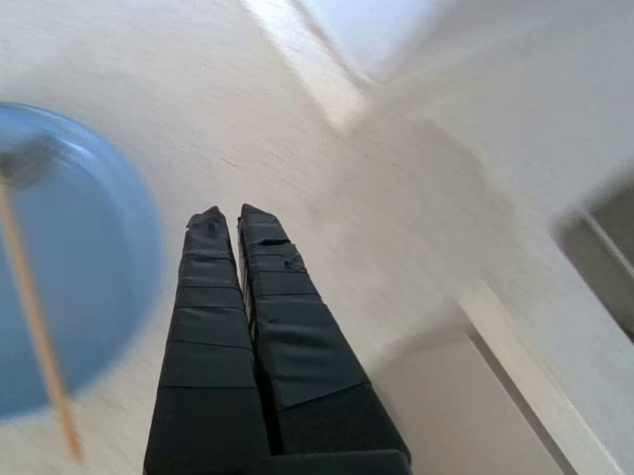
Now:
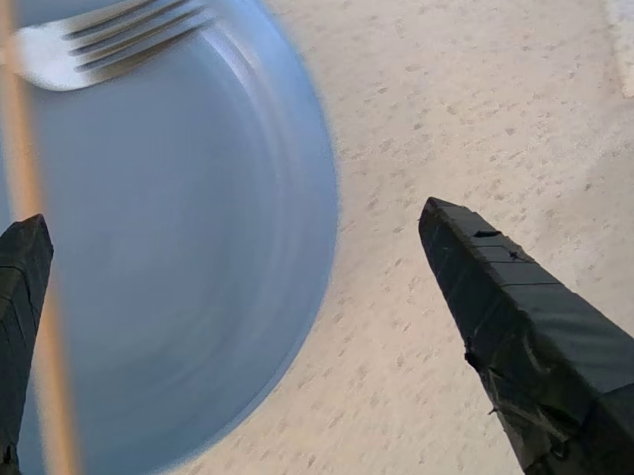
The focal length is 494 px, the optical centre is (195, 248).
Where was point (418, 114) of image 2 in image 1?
[210, 171]
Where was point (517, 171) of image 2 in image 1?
[282, 190]
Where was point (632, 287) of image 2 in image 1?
[381, 244]
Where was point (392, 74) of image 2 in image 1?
[187, 153]
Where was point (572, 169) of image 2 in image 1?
[319, 183]
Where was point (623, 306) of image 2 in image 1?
[380, 256]
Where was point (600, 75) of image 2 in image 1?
[318, 129]
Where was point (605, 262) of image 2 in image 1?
[358, 232]
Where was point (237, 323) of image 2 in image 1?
[117, 304]
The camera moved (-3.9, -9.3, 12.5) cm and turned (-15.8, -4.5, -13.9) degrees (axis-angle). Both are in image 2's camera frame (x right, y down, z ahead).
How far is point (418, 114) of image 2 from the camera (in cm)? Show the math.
In image 1: (210, 171)
Lens distortion: small
Without the rotation = (210, 171) rotated by (15.8, 4.5, 13.9) degrees = (289, 33)
Shift in x = 289 - 418 = -129 px
Pixels from centre = 289 - 195 = 94 px
Depth = (focal length * move right - pixels from centre * move ahead) / shift = (494 * (-3.9) - 94 * 12.5) / (-129) = (-1926.6 - 1175) / (-129) = -3101.6 / (-129) = 24.0 cm
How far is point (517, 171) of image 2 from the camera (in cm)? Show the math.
In image 1: (282, 190)
Lens distortion: small
Without the rotation = (282, 190) rotated by (15.8, 4.5, 13.9) degrees = (360, 73)
Shift in x = 360 - 517 = -157 px
Pixels from centre = 360 - 195 = 165 px
Depth = (focal length * move right - pixels from centre * move ahead) / shift = (494 * (-3.9) - 165 * 12.5) / (-157) = (-1926.6 - 2062.5) / (-157) = -3989.1 / (-157) = 25.4 cm
